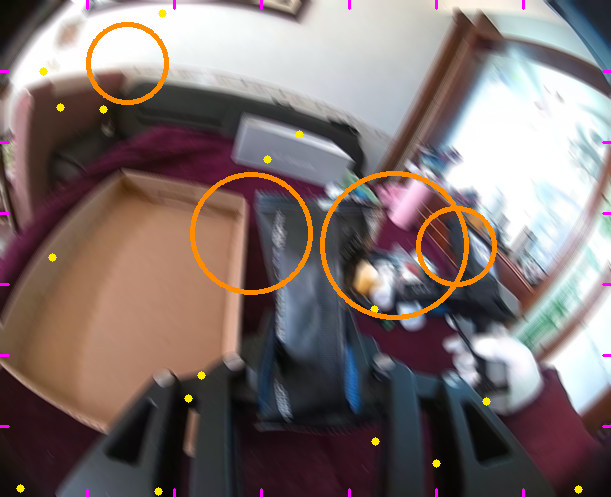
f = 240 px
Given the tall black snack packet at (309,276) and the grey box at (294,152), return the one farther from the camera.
the grey box
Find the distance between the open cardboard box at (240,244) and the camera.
0.248 m
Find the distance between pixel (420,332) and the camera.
0.304 m
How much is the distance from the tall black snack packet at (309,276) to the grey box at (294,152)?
0.491 m
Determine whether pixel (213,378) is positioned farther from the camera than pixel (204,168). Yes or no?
no
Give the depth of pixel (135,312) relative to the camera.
0.162 m
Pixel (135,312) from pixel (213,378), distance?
0.154 m
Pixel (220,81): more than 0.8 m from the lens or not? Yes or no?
yes
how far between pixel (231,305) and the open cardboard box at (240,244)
0.074 m
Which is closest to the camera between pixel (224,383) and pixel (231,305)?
pixel (224,383)
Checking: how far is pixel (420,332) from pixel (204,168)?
0.491 m
